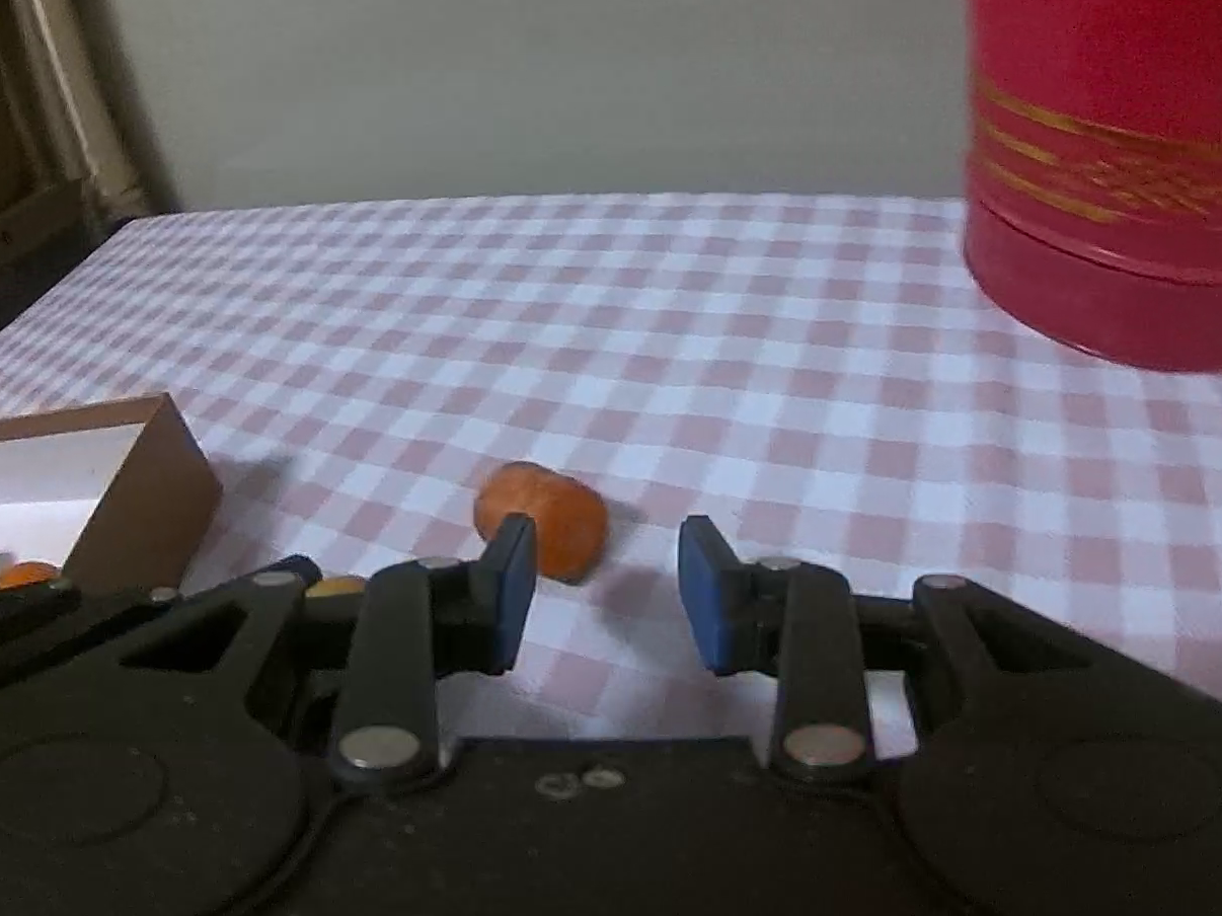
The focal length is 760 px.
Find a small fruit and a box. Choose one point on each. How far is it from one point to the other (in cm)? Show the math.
Small fruit: pixel (563, 508), depth ≈ 18.7 cm
Box: pixel (107, 494), depth ≈ 18.7 cm
Offset in the image plane ≈ 13.8 cm
Depth offset = 18.7 - 18.7 = 0.0 cm
Total distance = sqrt(offset in the image plane^2 + depth offset^2) = sqrt(13.8^2 + 0.0^2) = 13.8 cm
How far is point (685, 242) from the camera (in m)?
0.337
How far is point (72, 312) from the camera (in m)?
0.453
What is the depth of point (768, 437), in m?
0.222
